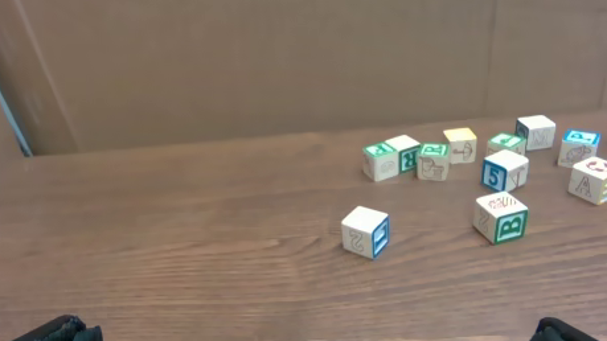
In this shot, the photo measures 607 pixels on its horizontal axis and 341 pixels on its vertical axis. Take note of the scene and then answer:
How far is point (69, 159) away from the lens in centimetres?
66.6

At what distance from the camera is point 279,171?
53.7 cm

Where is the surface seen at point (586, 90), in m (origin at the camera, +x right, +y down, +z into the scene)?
(0.376, -0.106, 0.575)

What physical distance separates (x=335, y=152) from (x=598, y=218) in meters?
0.29

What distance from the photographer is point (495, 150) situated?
0.46 metres

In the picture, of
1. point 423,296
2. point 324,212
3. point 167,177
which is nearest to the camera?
point 423,296

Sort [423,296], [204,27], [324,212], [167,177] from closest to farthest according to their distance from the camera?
1. [423,296]
2. [324,212]
3. [167,177]
4. [204,27]

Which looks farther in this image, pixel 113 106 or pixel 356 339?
pixel 113 106

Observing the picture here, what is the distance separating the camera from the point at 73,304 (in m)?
0.36

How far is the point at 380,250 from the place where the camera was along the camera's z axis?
0.37 meters

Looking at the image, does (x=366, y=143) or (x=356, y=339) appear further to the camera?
(x=366, y=143)

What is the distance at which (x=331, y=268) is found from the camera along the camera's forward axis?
363 mm

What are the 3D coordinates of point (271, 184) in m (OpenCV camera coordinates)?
(-0.038, 0.017, 0.508)

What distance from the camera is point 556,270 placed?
0.33 meters

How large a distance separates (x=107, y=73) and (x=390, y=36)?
1.412 feet

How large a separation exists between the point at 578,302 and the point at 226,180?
38.1 cm

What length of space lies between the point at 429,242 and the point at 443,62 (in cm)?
29.9

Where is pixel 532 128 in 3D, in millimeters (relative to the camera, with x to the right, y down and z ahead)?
(258, -47, 487)

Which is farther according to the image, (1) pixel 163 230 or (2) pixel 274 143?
(2) pixel 274 143

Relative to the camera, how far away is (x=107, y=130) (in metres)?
0.72

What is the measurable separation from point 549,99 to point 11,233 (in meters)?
0.70

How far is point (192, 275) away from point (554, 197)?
350 mm

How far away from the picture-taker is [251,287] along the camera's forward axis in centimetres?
35.5
